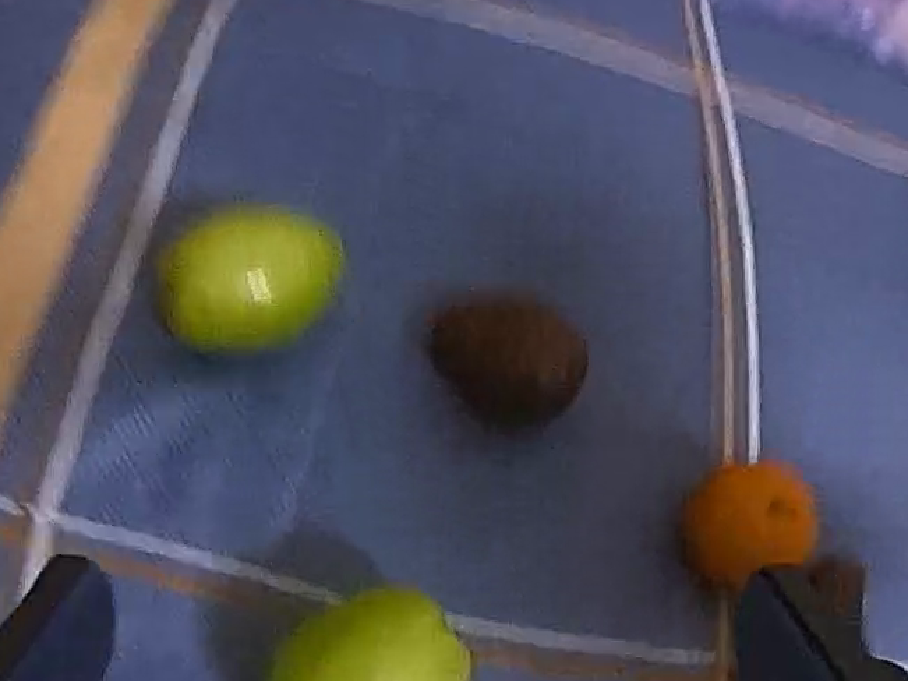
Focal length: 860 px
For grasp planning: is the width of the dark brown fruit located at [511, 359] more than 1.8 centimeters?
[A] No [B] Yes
[B]
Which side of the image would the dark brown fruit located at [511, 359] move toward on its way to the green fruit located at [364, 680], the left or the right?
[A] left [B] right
[A]
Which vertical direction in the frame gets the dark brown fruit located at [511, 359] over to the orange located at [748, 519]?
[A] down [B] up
[A]
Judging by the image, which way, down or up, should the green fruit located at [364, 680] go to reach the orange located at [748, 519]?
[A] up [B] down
[A]
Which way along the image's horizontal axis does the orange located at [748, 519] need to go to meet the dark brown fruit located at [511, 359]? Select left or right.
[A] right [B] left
[B]
